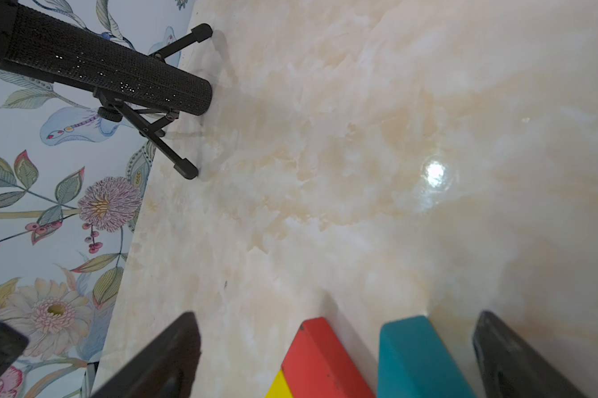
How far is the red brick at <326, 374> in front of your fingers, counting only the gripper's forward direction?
1.5 centimeters
